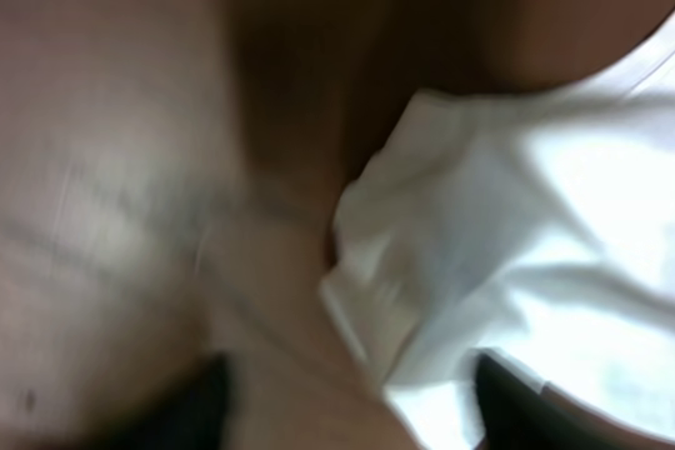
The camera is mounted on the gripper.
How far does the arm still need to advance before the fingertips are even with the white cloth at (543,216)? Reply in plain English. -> Along the gripper's pointing direction, the white cloth lies ahead of the fingertips by 12.0 centimeters.
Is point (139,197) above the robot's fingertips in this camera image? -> Yes.
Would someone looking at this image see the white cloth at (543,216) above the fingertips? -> Yes.
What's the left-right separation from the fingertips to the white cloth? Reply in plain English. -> Seen from the wrist camera, the white cloth is offset from the fingertips by 9.9 centimeters to the right.
